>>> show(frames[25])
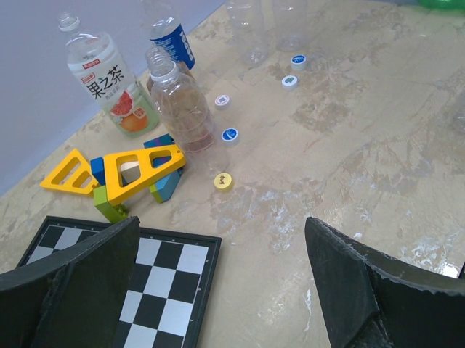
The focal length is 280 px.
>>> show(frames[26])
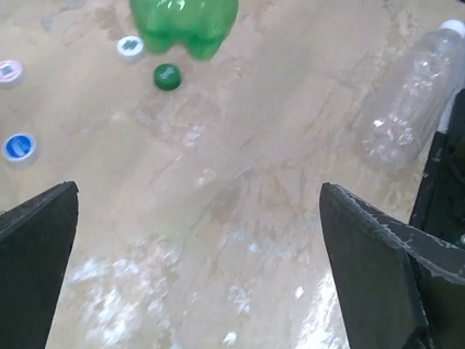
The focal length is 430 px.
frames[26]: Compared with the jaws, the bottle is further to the right in the image.
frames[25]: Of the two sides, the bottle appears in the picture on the left.
